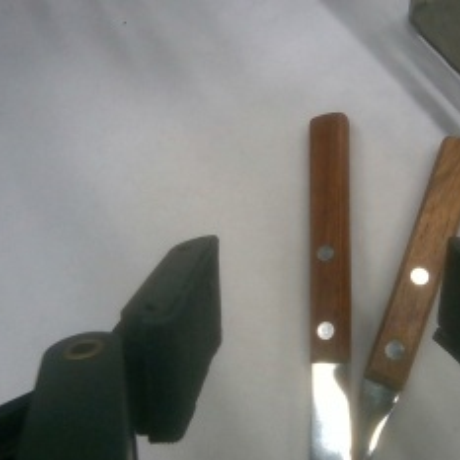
Query: Which way, right or left, is the correct direction to pan the camera to centre the wooden handle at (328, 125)?
Result: right
Query: Does hugging the left side of the frame give more or less clearance from the wooden handle than hugging the right side?
Result: more
